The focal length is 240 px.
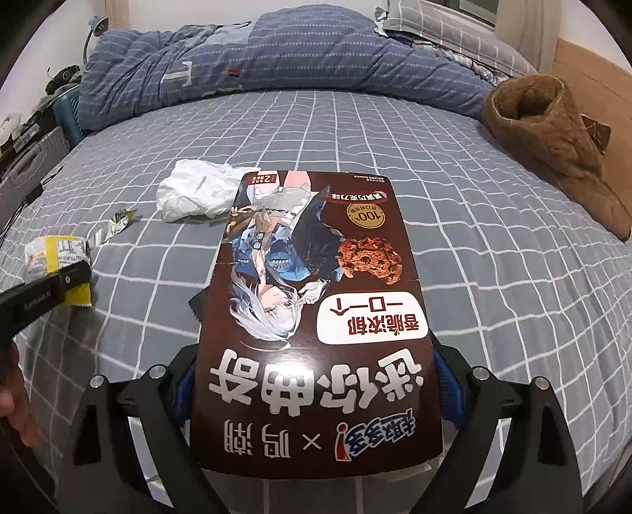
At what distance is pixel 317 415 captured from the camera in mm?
66

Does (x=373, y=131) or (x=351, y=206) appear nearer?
(x=351, y=206)

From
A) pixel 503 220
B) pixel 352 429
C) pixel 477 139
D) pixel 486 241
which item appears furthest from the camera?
pixel 477 139

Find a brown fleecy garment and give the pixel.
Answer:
(552, 129)

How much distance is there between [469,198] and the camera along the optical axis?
0.829 feet

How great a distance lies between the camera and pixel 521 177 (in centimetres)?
32.3

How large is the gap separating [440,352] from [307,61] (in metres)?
0.708

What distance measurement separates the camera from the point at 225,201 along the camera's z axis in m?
0.199

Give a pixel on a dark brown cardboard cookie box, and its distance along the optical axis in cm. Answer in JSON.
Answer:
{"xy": [316, 301], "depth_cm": 9.1}

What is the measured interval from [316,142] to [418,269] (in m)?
0.252

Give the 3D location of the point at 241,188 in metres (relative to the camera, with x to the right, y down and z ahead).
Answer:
(-0.045, -0.039, 0.127)

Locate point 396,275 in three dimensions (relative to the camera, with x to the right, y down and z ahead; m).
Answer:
(0.031, 0.007, 0.099)

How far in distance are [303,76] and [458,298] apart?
675mm

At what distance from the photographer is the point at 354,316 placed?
8.8 cm

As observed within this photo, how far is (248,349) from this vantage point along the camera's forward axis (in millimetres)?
78

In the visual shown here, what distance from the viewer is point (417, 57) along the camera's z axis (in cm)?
48.1

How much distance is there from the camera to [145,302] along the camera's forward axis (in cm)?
15.2

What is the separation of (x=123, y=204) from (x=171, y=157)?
0.122 m

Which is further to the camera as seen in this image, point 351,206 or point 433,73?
point 433,73
